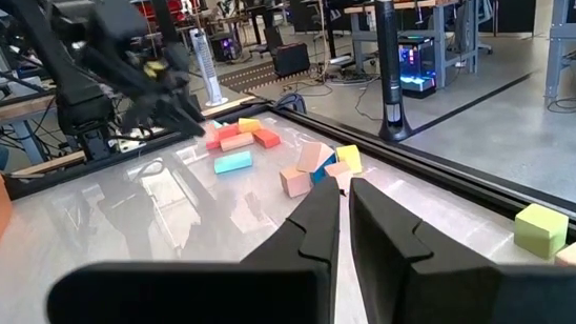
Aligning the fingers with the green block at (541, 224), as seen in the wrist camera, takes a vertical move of twelve centimetres down.
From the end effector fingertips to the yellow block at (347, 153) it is thirty-seven centimetres.
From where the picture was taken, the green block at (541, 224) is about twenty-nine centimetres away.
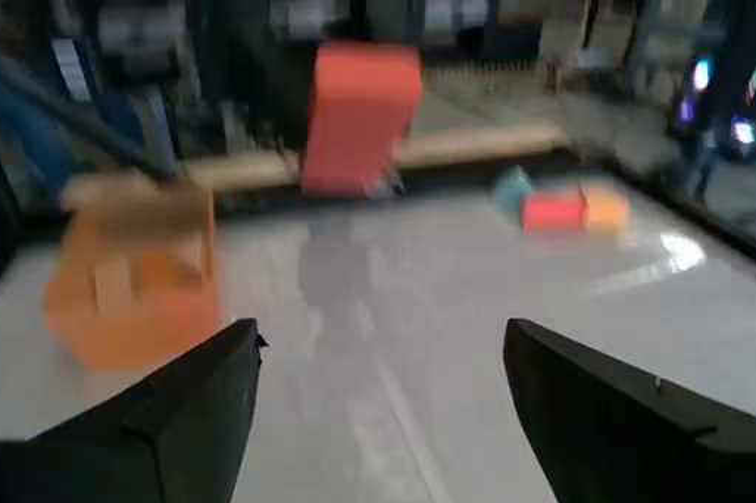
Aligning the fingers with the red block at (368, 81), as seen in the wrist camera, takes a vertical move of six centimetres up.
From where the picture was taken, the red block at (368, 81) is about thirteen centimetres away.
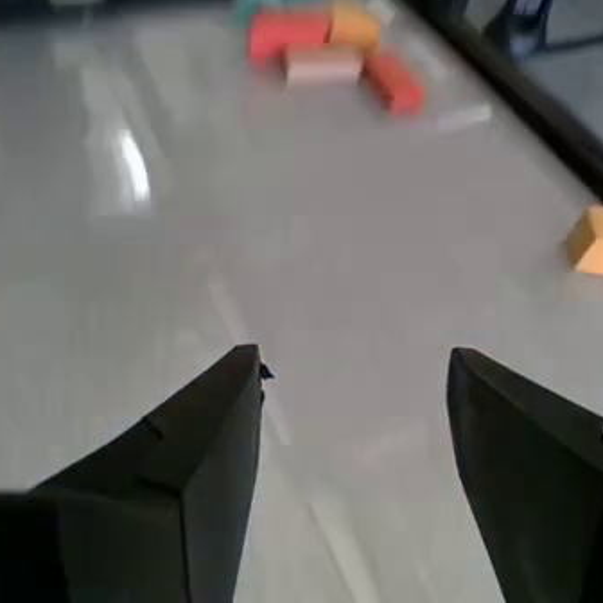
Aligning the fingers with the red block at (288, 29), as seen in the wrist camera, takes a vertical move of eight centimetres up.
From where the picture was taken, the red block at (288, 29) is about forty-nine centimetres away.
